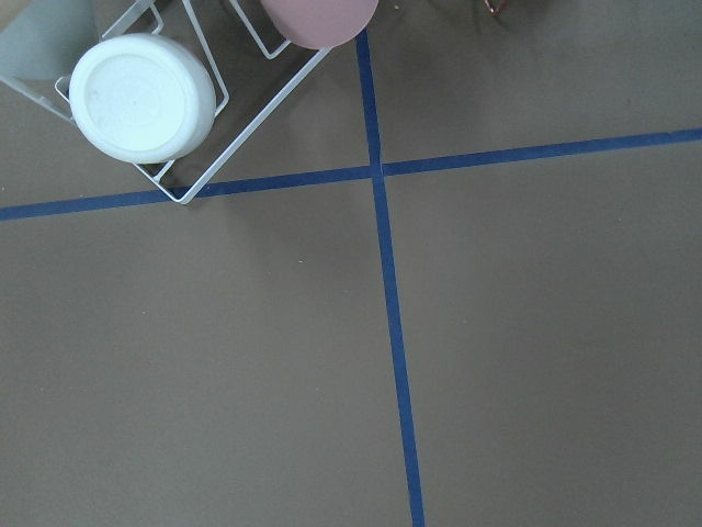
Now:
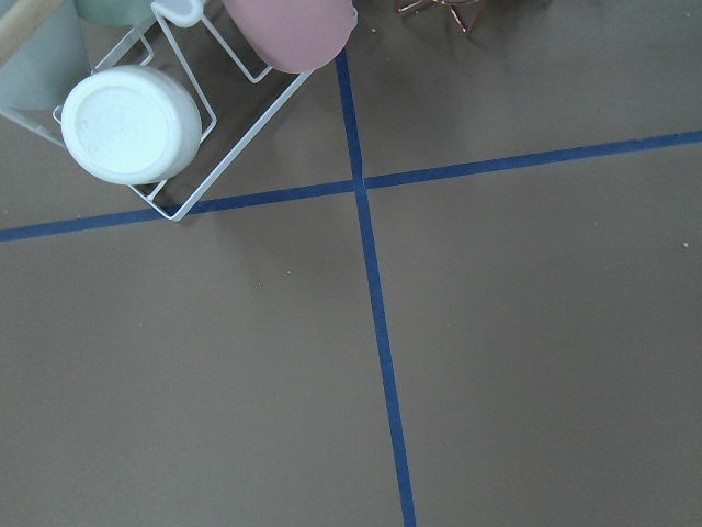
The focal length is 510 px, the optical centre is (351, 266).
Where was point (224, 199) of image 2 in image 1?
[234, 182]
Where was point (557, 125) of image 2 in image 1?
[586, 114]
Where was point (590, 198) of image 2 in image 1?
[617, 191]
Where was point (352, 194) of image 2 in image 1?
[369, 181]
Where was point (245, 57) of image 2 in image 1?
[261, 30]
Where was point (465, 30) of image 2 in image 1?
[493, 10]
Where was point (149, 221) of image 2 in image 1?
[155, 203]
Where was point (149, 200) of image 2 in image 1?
[156, 181]
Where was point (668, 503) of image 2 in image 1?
[684, 508]
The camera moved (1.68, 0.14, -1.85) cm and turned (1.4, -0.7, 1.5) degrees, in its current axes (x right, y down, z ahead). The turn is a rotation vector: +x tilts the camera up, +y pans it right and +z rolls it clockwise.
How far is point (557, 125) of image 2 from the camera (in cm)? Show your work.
In image 1: (586, 114)
Lens distortion: small
Corrected for the turn = (586, 114) rotated by (-1.4, 0.7, -1.5) degrees = (588, 121)
Shift in x = 588 - 557 = 31 px
Pixels from centre = 588 - 351 = 237 px
Depth = (focal length * move right - pixels from centre * move ahead) / shift = (510 * 1.68 - 237 * (-1.85)) / 31 = (856.8 - (-438.45)) / 31 = 1295.25 / 31 = 41.8 cm
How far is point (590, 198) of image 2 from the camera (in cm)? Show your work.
In image 1: (617, 191)
Lens distortion: small
Corrected for the turn = (617, 191) rotated by (-1.4, 0.7, -1.5) degrees = (622, 196)
Shift in x = 622 - 590 = 32 px
Pixels from centre = 622 - 351 = 271 px
Depth = (focal length * move right - pixels from centre * move ahead) / shift = (510 * 1.68 - 271 * (-1.85)) / 32 = (856.8 - (-501.35)) / 32 = 1358.15 / 32 = 42.4 cm
